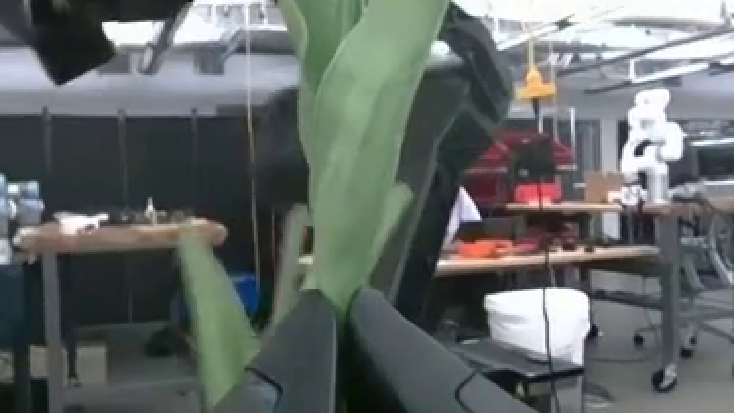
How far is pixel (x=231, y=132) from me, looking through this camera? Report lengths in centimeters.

~427.4 centimeters.

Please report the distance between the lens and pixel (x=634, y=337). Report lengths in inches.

~172.2 inches.

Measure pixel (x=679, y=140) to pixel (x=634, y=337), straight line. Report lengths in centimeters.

~151.4 centimeters.

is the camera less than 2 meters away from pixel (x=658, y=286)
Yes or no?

No.

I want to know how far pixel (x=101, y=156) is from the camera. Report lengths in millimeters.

~3928 millimeters.

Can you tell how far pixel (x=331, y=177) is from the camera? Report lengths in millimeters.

~110 millimeters.

